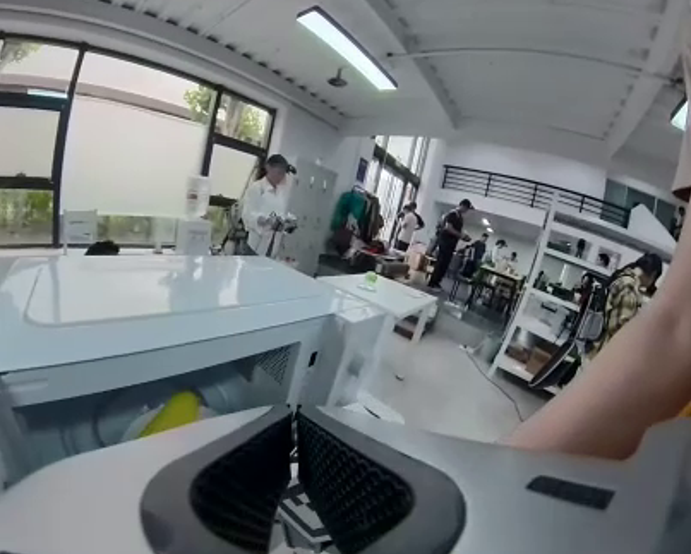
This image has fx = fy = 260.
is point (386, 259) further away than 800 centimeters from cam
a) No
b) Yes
a
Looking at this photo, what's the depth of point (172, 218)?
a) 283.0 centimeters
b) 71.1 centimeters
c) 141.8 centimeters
a
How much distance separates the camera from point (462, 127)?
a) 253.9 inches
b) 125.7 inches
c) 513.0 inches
b
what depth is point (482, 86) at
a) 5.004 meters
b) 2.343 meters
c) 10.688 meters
b
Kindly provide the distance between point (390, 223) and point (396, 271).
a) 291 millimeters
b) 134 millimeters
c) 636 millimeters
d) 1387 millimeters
d
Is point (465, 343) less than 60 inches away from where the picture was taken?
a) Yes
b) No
b
